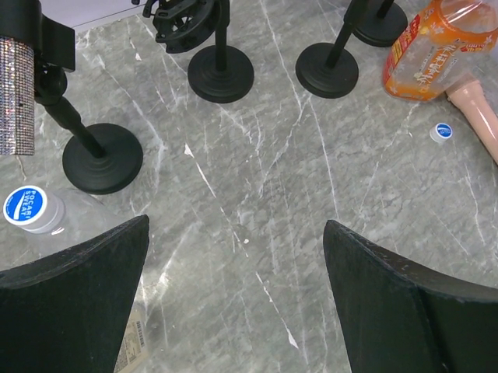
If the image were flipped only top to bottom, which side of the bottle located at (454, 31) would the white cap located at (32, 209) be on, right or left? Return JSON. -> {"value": "left"}
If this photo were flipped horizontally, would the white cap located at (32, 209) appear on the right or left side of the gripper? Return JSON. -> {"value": "right"}
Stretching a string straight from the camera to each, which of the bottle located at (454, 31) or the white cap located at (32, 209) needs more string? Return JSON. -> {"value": "the bottle"}
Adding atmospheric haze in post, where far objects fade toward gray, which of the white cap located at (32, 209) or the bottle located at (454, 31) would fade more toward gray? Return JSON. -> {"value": "the bottle"}
